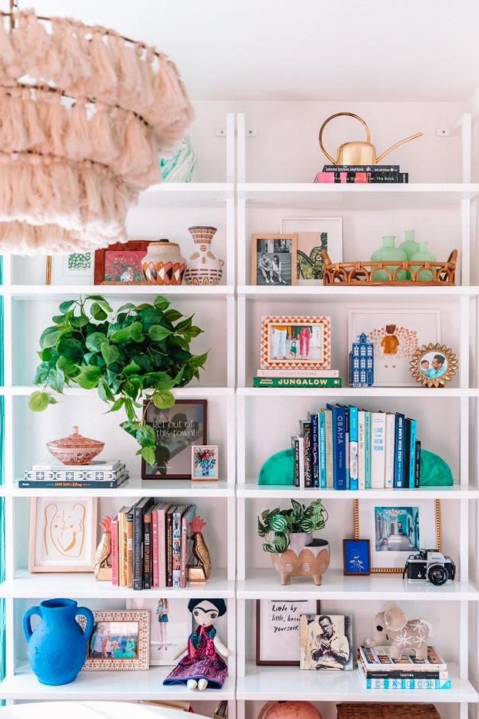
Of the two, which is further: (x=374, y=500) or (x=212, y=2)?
(x=374, y=500)

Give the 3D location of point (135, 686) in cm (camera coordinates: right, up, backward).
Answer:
(-35, -111, -235)

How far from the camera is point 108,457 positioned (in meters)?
2.63

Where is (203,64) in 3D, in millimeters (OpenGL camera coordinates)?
(-117, 955, -2256)

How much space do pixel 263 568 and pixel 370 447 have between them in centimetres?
63

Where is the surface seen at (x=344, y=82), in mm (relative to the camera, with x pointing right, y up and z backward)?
(361, 956, -2411)

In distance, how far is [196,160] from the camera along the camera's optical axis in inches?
101

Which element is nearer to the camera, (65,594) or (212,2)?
(212,2)

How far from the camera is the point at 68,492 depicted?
2.38 m

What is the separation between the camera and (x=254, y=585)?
7.95 feet

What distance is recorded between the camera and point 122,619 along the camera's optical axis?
2.52 m

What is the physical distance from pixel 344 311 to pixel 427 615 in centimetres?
118

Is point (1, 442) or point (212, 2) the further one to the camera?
point (1, 442)

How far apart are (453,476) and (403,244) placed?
87 cm

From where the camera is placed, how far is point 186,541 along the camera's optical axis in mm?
2445

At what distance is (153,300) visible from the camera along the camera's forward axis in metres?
2.60

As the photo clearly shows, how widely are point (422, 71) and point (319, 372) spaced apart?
106cm

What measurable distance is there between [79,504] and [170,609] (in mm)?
510

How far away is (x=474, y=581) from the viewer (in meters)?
2.50

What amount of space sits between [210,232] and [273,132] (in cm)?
51

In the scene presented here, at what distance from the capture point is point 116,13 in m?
1.96
